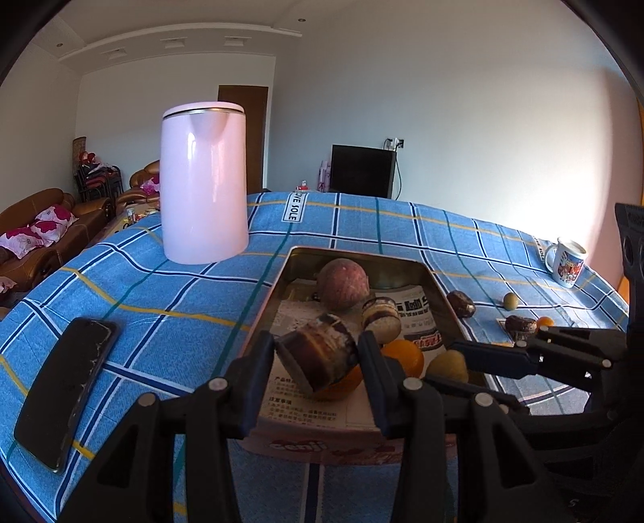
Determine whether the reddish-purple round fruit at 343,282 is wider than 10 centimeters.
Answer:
no
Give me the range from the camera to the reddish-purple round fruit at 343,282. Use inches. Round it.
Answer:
9 inches
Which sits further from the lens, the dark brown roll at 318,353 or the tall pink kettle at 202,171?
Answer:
the tall pink kettle
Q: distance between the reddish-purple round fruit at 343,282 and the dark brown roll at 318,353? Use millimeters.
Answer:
121 millimeters
